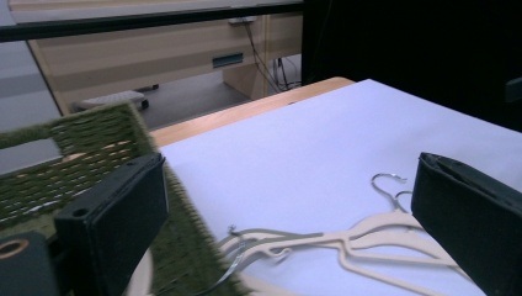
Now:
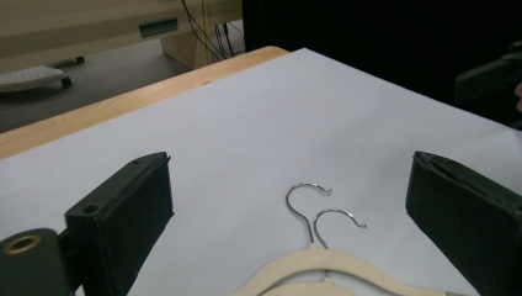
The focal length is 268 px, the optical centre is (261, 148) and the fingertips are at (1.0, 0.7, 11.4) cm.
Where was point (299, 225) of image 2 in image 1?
[384, 199]
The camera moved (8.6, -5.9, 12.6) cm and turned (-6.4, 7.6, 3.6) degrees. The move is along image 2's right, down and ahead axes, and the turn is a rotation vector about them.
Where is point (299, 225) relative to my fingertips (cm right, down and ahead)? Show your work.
Same point in image 1: (384, 199)
Lens distortion: small
Corrected for the turn = (384, 199) rotated by (6.4, -7.6, -3.6) degrees = (344, 161)
Disparity in y = 161 - 225 = -64 px
Pixels from centre = 161 - 148 = 13 px
Depth = (focal length * move down - pixels from centre * move ahead) / disparity = (268 * (-5.9) - 13 * 12.6) / (-64) = (-1581.2 - 163.8) / (-64) = -1745 / (-64) = 27.3 cm
Right of the camera = (x - centre x) * depth / focal length = (299 - 261) * 27.3 / 268 = 3.9 cm
Down from the camera = (y - centre y) * depth / focal length = (225 - 148) * 27.3 / 268 = 7.8 cm
Offset = (right, down, depth) - fingertips = (3.9, 7.8, 27.3) - (1.0, 0.7, 11.4) = (2.9, 7.1, 15.9) cm
Between the fingers? no
